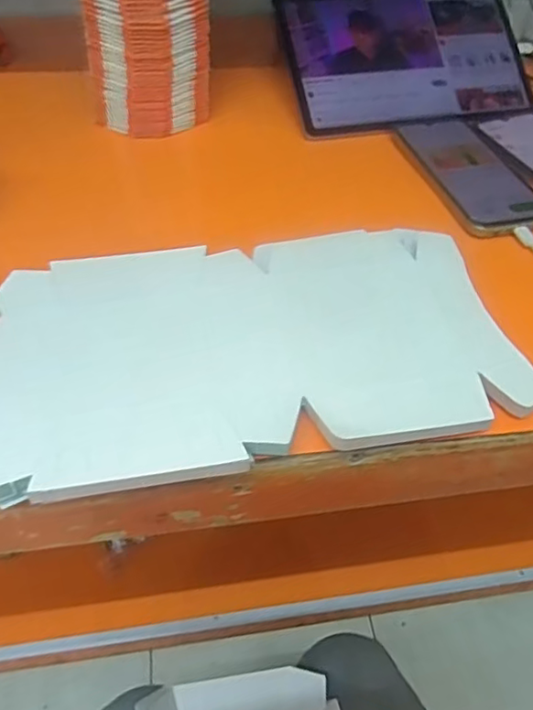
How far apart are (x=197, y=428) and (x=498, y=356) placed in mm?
189

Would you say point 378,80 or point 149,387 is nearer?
point 149,387

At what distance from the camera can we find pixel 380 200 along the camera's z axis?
0.525m

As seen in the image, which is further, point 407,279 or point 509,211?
point 509,211

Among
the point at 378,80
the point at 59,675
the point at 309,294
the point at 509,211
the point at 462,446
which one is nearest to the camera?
the point at 462,446

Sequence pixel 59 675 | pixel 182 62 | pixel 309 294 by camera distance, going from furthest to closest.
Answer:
pixel 59 675, pixel 182 62, pixel 309 294

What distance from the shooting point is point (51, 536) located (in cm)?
35.0

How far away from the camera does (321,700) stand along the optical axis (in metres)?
0.513

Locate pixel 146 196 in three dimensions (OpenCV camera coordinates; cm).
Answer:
(-10.9, -14.6, 54.8)

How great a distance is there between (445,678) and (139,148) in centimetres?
98.6

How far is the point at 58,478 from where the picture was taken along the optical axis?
300 mm

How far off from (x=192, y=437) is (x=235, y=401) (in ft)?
0.110

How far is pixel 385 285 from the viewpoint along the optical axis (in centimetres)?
40.6

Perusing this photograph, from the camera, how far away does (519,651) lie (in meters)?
1.036

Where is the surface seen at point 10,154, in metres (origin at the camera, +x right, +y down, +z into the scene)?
(-0.234, -0.184, 0.549)

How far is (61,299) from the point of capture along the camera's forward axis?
391 mm

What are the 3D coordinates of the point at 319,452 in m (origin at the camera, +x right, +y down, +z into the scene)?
(0.029, 0.054, 0.331)

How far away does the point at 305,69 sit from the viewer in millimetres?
573

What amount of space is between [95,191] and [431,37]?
0.374m

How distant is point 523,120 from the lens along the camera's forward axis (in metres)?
0.581

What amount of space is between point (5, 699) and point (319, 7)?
1.089m

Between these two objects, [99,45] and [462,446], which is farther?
[99,45]

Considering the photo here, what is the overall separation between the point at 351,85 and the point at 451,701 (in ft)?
3.253
